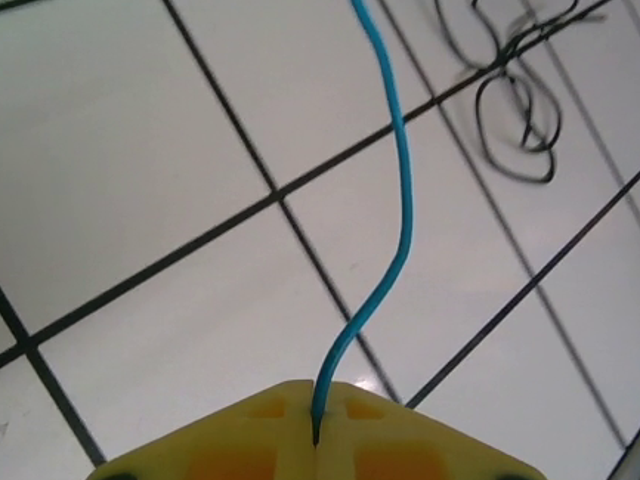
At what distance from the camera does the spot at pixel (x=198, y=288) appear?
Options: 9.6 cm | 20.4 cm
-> 20.4 cm
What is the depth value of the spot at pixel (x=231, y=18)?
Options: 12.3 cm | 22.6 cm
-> 22.6 cm
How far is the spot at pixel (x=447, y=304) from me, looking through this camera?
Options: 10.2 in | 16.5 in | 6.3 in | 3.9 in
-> 10.2 in
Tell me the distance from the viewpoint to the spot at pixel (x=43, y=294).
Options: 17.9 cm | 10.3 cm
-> 17.9 cm
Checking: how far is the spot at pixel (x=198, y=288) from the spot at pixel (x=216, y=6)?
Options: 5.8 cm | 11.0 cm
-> 11.0 cm
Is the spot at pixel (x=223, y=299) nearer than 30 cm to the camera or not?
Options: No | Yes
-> Yes
